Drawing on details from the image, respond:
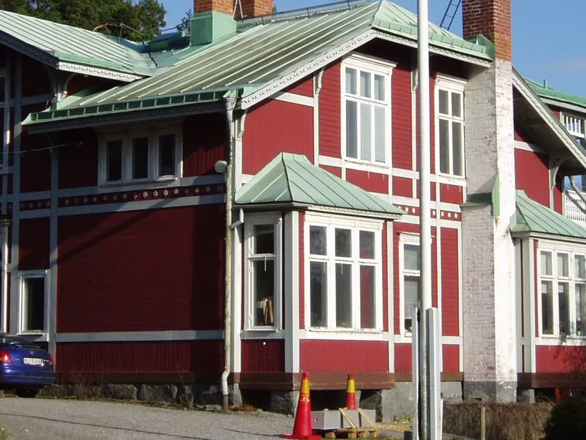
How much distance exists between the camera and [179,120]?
26177mm

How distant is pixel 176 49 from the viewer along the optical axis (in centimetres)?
3185

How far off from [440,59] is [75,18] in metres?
29.0

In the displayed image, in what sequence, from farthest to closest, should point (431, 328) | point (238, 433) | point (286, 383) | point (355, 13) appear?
point (355, 13)
point (286, 383)
point (238, 433)
point (431, 328)

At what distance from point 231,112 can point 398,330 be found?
5876 millimetres

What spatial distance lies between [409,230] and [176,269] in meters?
5.36

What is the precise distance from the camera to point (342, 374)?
25.8 meters

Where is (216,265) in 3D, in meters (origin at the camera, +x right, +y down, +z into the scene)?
(-1.41, 0.85, 25.63)

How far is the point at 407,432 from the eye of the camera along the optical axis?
20632mm

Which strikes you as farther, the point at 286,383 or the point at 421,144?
the point at 286,383

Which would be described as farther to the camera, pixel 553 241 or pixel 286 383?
pixel 553 241

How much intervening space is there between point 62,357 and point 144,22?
3263 centimetres

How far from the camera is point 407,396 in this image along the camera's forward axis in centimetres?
2776

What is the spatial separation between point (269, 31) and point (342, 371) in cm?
882

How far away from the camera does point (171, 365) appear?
86.3ft

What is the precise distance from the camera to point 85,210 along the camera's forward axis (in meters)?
27.6

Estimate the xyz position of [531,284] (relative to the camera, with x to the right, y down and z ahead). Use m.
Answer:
(5.21, 1.40, 30.74)

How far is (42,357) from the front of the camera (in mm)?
27096

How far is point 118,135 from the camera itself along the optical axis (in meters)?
27.1

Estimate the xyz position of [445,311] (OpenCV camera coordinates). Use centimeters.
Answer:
(325, 193, 2980)

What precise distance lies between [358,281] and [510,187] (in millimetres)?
6136

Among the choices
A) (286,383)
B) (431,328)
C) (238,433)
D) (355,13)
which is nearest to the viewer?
(431,328)
